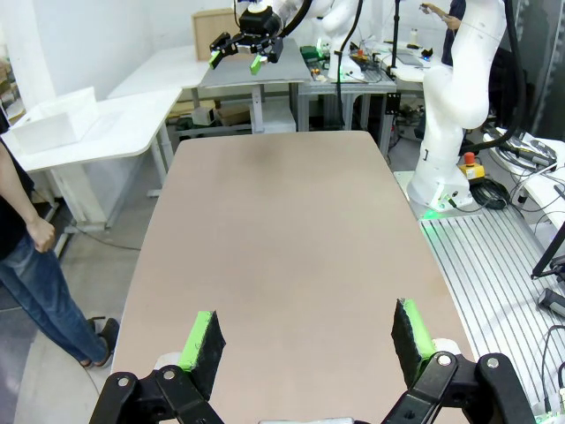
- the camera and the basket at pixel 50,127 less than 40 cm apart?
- no
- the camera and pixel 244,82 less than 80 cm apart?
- no
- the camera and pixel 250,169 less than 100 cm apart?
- yes
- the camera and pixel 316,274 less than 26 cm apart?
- no
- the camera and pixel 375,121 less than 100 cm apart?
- no
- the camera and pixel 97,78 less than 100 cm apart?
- no
